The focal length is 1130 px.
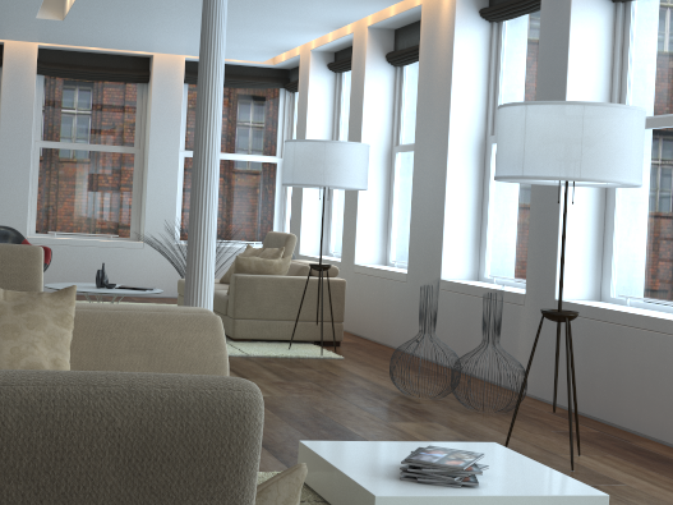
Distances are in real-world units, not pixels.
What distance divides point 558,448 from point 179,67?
9.05 meters

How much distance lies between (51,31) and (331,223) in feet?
12.4

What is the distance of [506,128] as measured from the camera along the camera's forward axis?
18.2ft

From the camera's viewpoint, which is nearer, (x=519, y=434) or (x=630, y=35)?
(x=519, y=434)

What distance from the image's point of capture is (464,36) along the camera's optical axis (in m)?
9.20

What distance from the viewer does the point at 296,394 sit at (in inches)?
283

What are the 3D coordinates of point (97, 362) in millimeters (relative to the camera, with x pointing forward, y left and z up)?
(4522, 963, -444)

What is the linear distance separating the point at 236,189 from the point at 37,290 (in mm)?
10000

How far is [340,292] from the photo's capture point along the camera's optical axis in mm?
9924

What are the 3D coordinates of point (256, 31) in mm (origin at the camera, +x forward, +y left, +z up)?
(11615, 830, 2286)

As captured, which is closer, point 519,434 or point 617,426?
point 519,434

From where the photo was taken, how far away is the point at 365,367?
8.71m

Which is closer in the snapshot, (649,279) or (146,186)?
(649,279)

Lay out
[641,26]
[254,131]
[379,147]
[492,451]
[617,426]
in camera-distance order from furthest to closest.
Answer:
[254,131] → [379,147] → [641,26] → [617,426] → [492,451]

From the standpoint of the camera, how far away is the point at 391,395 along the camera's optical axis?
742 cm

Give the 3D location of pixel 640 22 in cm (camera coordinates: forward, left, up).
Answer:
(740, -193, 147)

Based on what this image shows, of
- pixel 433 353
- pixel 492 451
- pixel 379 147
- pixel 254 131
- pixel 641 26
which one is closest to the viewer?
pixel 492 451

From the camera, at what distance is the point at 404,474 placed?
4.23m

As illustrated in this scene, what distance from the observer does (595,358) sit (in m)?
7.06

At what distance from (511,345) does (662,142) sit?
1.81 metres

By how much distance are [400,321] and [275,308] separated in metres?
1.11

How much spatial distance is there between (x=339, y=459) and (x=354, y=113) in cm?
719

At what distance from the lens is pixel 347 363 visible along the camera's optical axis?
349 inches
